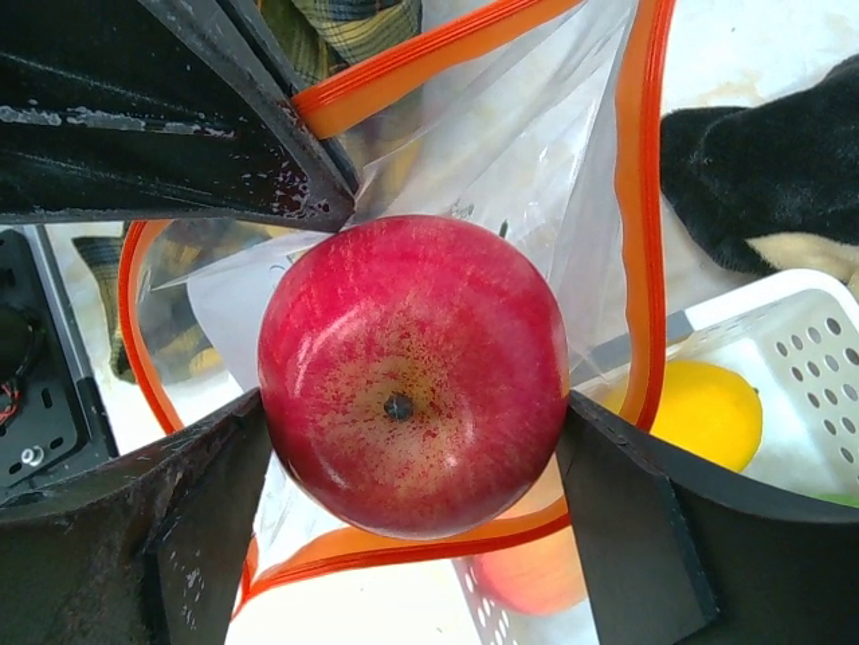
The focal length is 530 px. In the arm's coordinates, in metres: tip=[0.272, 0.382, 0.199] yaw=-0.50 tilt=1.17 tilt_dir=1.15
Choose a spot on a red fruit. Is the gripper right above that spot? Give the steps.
Red fruit: at (412, 341)
Where the gripper would land: (416, 398)
Offset right in the picture ≈ 0.008 m
Offset up in the picture ≈ 0.004 m
Picture right, in the arm's axes = (cos(yaw), sin(yaw)) = (cos(-0.50), sin(-0.50)) = (0.878, -0.479)
Picture up, in the arm's axes = (-sin(yaw), cos(yaw)) = (0.479, 0.878)
Move = offset right × picture right + offset up × picture up = 0.008 × (0.878, -0.479) + 0.004 × (0.479, 0.878) = (0.009, 0.000) m
Target = tip + move = (0.272, 0.382) + (0.009, 0.000) = (0.281, 0.382) m
Length of the move = √(0.009² + 0.000²) = 0.009 m
Lined up (within 0.02 m)? 0.009 < 0.02, so yes
